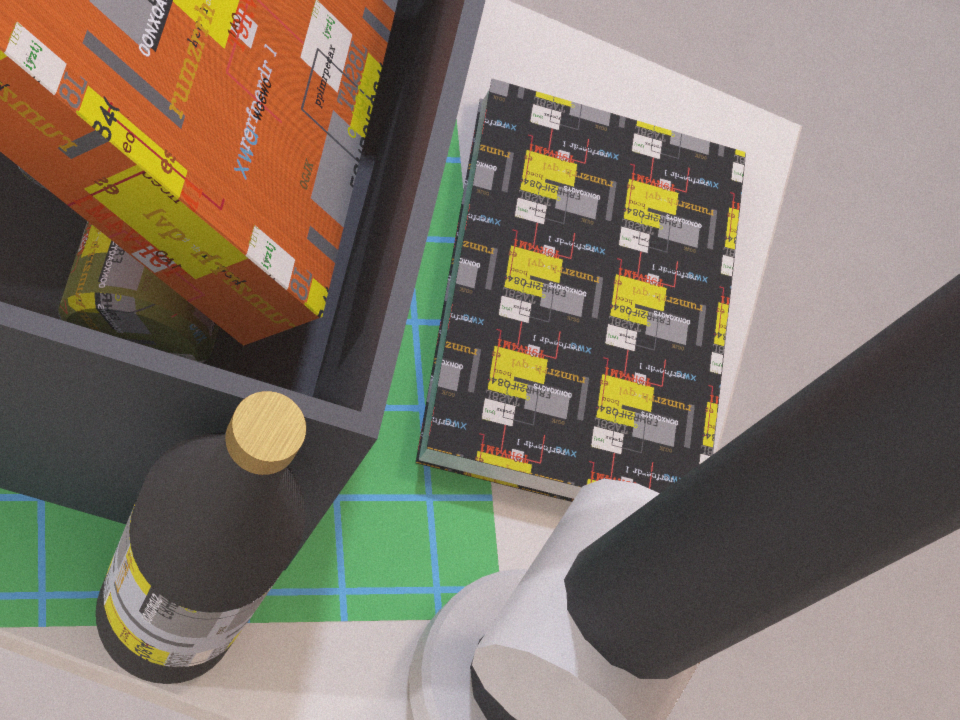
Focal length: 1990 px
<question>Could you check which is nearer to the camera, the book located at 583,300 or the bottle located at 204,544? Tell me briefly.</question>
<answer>That would be the bottle.</answer>
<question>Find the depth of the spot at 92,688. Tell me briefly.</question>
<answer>Somewhere near 185.6cm.</answer>
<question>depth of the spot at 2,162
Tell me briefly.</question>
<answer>It's 113.5cm away.</answer>
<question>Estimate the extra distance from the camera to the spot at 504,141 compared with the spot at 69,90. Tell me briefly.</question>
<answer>33.2cm farther.</answer>
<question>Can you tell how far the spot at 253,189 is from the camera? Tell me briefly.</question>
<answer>The spot at 253,189 sits about 95.8cm away.</answer>
